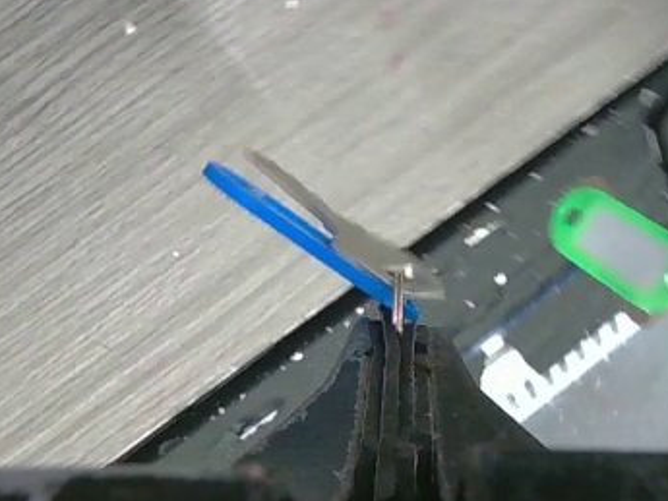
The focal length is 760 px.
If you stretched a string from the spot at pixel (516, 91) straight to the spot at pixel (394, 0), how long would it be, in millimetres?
65
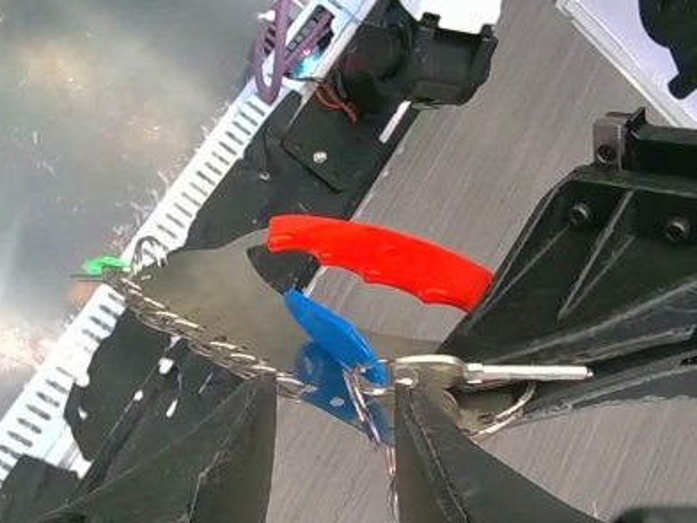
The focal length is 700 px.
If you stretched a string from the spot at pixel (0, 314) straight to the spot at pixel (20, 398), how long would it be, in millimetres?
61
